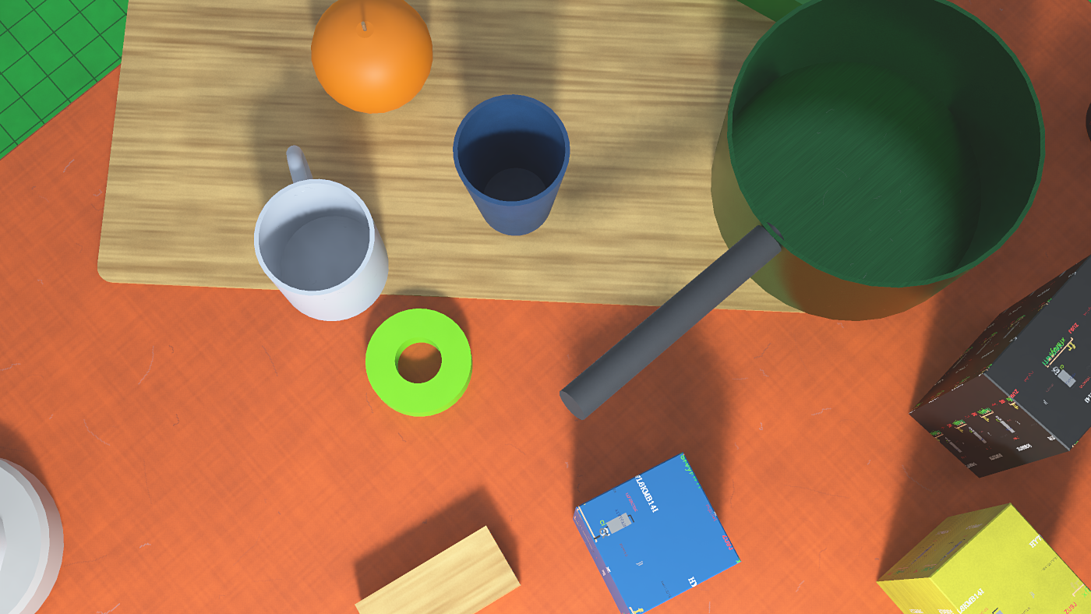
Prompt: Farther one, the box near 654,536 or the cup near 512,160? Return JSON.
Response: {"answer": "cup"}

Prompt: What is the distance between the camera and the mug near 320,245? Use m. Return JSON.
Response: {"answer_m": 0.963}

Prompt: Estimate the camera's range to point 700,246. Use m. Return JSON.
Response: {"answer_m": 0.967}

